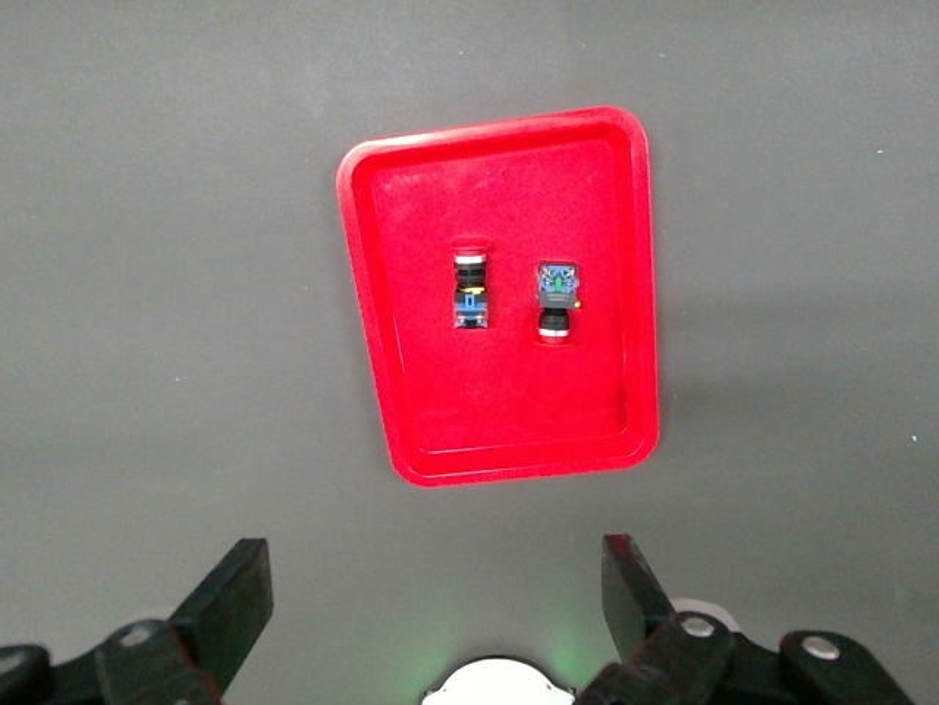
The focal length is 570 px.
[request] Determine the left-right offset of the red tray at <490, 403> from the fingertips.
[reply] Around 0.027 m right.
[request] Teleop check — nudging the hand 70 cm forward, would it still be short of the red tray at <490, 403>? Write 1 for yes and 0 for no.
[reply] 0
